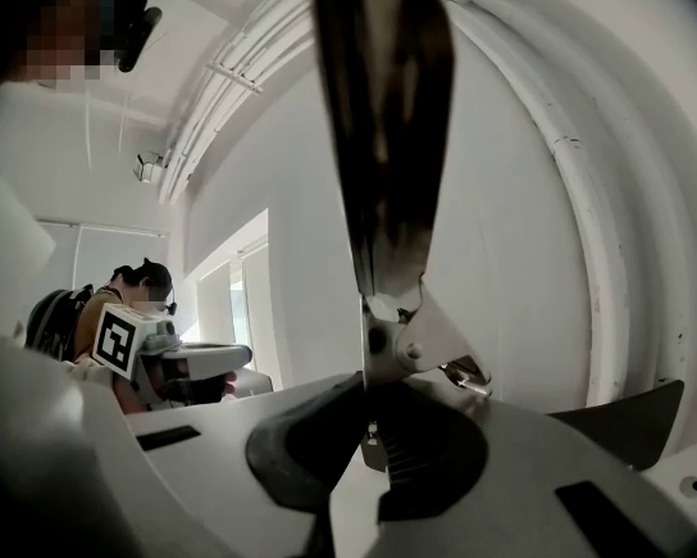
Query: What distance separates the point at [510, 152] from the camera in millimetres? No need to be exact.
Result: 379 mm
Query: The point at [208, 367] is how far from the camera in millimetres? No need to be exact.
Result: 201 mm
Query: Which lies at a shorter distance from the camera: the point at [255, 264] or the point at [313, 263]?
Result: the point at [313, 263]
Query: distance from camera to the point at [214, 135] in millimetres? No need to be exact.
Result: 1381 mm
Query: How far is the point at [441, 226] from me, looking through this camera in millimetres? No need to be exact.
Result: 495 mm
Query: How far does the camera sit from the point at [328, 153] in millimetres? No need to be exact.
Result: 771 mm
